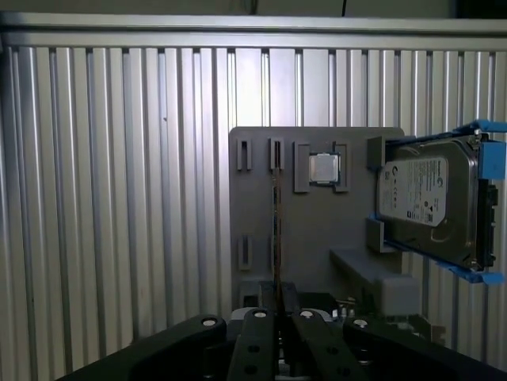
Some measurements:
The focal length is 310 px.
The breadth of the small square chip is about 34 millimeters.
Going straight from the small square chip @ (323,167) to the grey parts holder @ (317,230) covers 73 millimeters.
